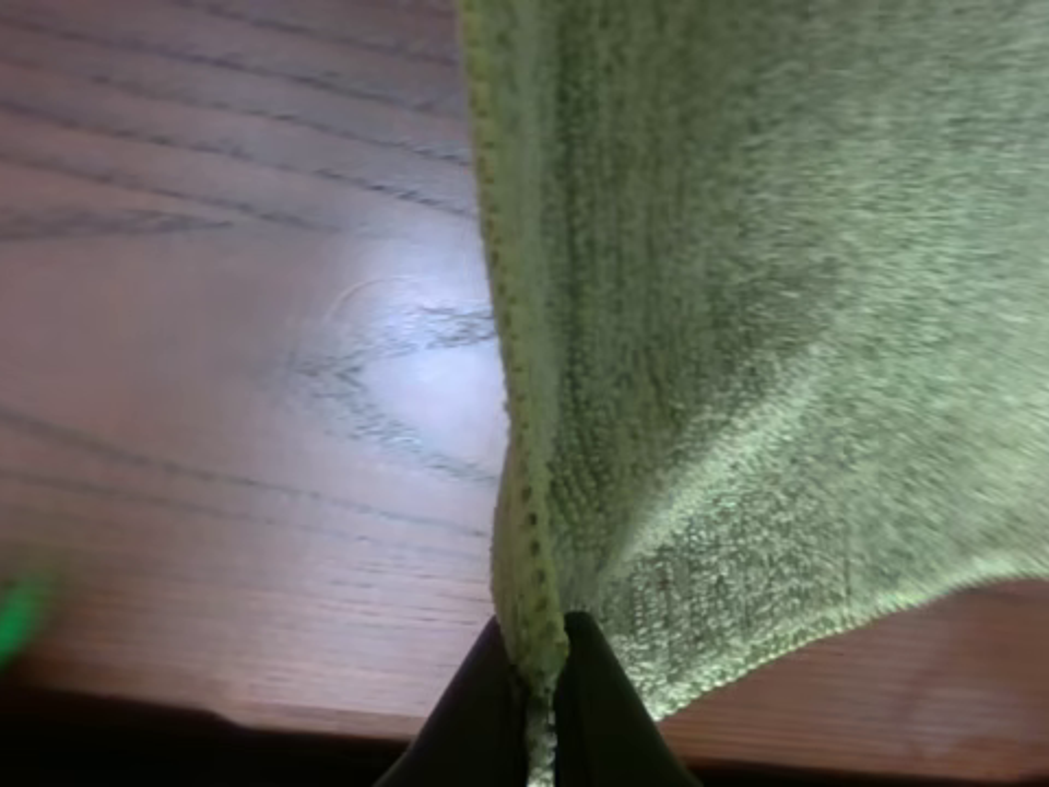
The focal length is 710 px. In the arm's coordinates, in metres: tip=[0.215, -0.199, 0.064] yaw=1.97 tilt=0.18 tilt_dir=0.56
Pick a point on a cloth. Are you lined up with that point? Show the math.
Cloth: at (857, 210)
Spot straight below the gripper: (520, 344)
Error right in the picture ≈ 0.060 m
Error up in the picture ≈ 0.035 m
Picture right, in the arm's axes = (cos(yaw), sin(yaw)) = (cos(1.97), sin(1.97)) = (-0.389, 0.921)
Picture up, in the arm's axes = (-sin(yaw), cos(yaw)) = (-0.921, -0.389)
Move = error right × picture right + error up × picture up = 0.060 × (-0.389, 0.921) + 0.035 × (-0.921, -0.389) = (-0.056, 0.042) m
Goal = tip + move = (0.215, -0.199) + (-0.056, 0.042) = (0.159, -0.157) m
Length of the move = √((-0.056)² + 0.042²) = 0.070 m
Lined up (within 0.02 m)? 0.070 ≥ 0.02, so no
